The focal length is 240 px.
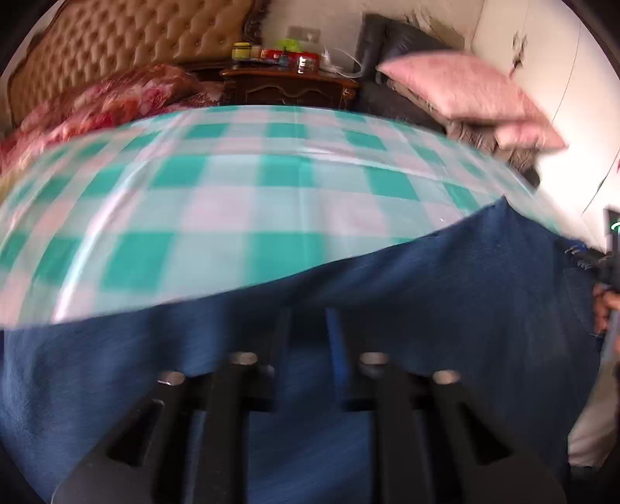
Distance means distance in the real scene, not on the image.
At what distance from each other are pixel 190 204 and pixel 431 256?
0.200 m

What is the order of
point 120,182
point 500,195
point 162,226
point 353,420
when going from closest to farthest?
point 353,420, point 162,226, point 120,182, point 500,195

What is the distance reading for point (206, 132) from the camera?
280mm

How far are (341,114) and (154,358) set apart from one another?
0.448 metres

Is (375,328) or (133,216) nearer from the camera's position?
(375,328)

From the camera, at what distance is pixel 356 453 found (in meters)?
0.080

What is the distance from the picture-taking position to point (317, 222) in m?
0.190

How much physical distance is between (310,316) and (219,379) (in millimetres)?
64

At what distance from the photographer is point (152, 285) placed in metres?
0.135

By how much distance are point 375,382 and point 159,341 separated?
0.104m

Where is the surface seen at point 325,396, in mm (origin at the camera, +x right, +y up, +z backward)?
(8, -67, -97)

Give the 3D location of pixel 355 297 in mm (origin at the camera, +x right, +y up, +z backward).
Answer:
(26, -25, -132)

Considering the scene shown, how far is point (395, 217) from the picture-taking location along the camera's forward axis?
0.686ft

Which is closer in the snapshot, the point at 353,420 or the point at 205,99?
the point at 353,420

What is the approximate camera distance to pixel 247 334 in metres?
0.112

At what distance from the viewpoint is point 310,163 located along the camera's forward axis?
0.247 m

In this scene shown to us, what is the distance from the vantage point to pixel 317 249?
0.566 ft

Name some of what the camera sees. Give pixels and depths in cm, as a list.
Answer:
- jeans [465,294]: 14.5 cm
